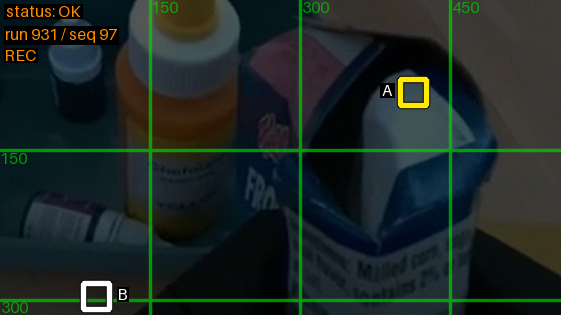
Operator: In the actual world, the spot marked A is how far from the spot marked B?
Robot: 16.7 cm
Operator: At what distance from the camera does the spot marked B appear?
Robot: 21.5 cm
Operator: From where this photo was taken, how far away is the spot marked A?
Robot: 7.8 cm
